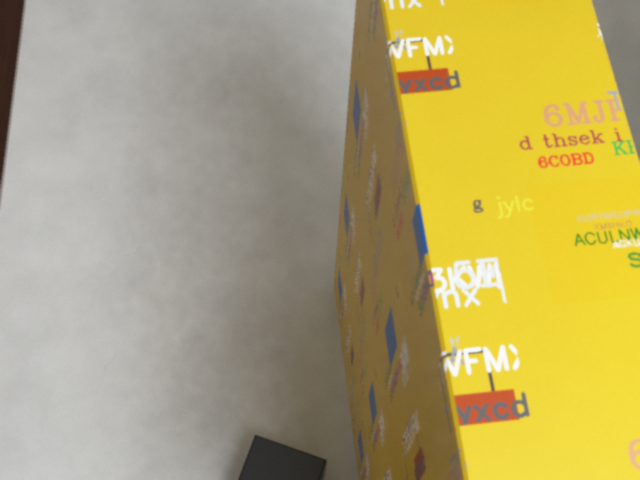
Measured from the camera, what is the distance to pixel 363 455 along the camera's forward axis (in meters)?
0.407

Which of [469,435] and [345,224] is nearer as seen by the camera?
[469,435]

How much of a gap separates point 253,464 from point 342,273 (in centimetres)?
9.8

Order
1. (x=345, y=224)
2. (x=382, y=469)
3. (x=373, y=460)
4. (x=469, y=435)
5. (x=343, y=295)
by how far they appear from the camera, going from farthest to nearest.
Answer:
(x=343, y=295) > (x=345, y=224) > (x=373, y=460) > (x=382, y=469) > (x=469, y=435)

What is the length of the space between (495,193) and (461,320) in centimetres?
3.2

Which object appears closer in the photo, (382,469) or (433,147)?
(433,147)

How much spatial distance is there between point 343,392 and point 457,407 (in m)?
0.288

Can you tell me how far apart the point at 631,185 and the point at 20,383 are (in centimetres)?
35.7

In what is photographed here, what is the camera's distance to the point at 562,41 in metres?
0.223

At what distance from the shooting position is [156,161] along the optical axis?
523 mm

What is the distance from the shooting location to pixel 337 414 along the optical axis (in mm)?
463

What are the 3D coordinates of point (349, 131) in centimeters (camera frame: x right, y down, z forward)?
(1.1, -4.0, 33.3)

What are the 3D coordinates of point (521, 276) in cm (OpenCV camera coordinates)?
(4.4, 0.8, 19.6)

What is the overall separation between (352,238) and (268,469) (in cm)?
12.6

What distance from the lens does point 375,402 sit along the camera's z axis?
33.3cm

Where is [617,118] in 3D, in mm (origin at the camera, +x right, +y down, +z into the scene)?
(70, -29, 214)

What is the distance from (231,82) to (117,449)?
226 millimetres

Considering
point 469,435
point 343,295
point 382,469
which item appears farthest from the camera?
point 343,295

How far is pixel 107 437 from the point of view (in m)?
0.457

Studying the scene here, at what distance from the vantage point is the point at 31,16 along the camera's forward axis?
22.23 inches

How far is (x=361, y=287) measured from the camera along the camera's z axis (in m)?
0.344

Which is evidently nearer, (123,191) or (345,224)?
(345,224)

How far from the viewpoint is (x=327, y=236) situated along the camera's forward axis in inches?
19.88
